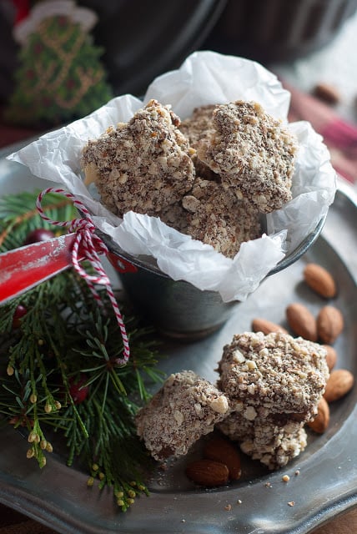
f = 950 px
The whole almond at (208, 473) is at a depth of 0.45 meters.
The white parchment paper is at a depth of 0.43 meters.
The red and white twine is at a depth of 0.45 meters.
The green felt tree is at a depth of 0.66 meters.
